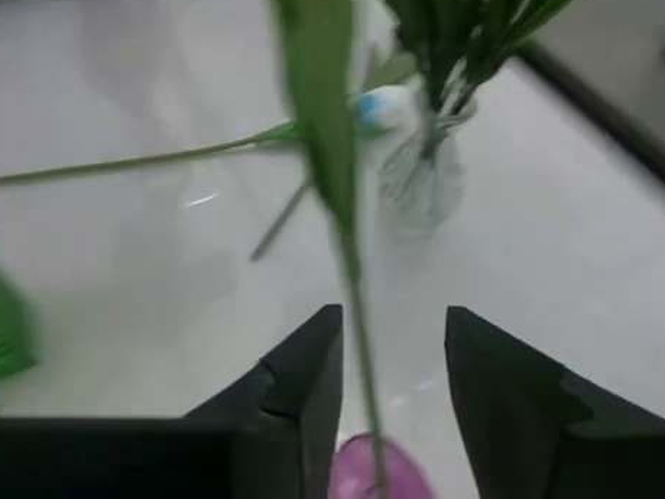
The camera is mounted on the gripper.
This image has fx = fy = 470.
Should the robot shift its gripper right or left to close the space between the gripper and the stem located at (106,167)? Left
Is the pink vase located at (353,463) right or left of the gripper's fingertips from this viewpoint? Left
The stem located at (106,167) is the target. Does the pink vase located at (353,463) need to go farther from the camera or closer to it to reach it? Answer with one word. Farther
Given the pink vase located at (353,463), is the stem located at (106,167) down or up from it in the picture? Up
